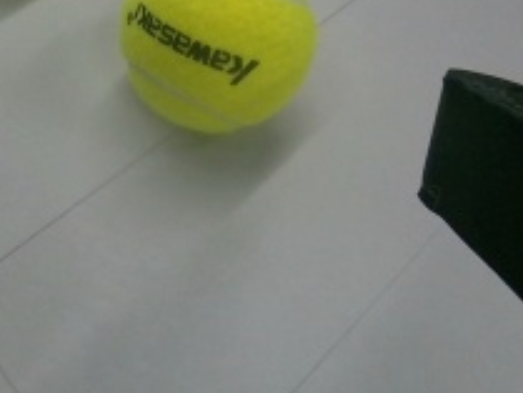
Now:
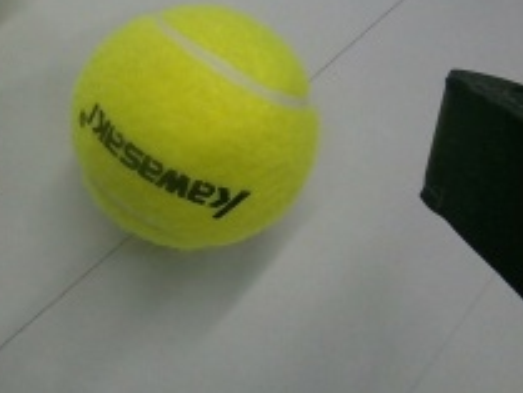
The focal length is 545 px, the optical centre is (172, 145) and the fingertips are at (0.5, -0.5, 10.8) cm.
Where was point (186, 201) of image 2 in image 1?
[209, 68]
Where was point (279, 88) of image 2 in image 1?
out of view
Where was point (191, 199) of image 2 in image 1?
[212, 66]
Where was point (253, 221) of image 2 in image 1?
[265, 96]
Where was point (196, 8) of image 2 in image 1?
out of view
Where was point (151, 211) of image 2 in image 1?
[181, 80]
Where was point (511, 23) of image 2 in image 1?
out of view
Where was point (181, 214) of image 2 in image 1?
[205, 81]
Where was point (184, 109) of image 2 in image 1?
out of view
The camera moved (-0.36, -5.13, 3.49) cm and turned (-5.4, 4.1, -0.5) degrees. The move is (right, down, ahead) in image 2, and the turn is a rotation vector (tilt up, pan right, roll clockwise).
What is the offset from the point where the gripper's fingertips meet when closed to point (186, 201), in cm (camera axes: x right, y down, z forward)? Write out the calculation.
In image 1: (209, 68)
Lens distortion: small
Corrected for the turn = (209, 68) rotated by (5.4, -4.1, 0.5) degrees = (171, 15)
Shift in y = 15 - 201 = -186 px
Pixels from centre = 15 - 145 = -130 px
Depth = (focal length * move down - pixels from centre * move ahead) / shift = (545 * (-5.13) - (-130) * 3.49) / (-186) = (-2795.85 - (-453.7)) / (-186) = -2342.15 / (-186) = 12.6 cm
Right of the camera = (x - centre x) * depth / focal length = (186 - 172) * 12.6 / 545 = 0.3 cm
Down from the camera = (y - centre y) * depth / focal length = (201 - 145) * 12.6 / 545 = 1.3 cm
From the fingertips = (right, down, depth) - fingertips = (0.3, 1.3, 12.6) - (0.5, -0.5, 10.8) = (-0.2, 1.8, 1.8) cm
Is that point where the fingertips would close? no
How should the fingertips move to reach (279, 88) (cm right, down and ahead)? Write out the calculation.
In image 1: out of view, so can't triangulate
Depth by eye: about 12.8 cm
Right of the camera = (x - centre x) * depth / focal length = (279 - 172) * 12.8 / 545 = 2.5 cm
Down from the camera = (y - centre y) * depth / focal length = (88 - 145) * 12.8 / 545 = -1.3 cm
From the fingertips = (right, down, depth) - fingertips = (2.5, -1.3, 12.8) - (0.5, -0.5, 10.8) = (2.0, -0.8, 2.0) cm
Is that point where the fingertips would close? no
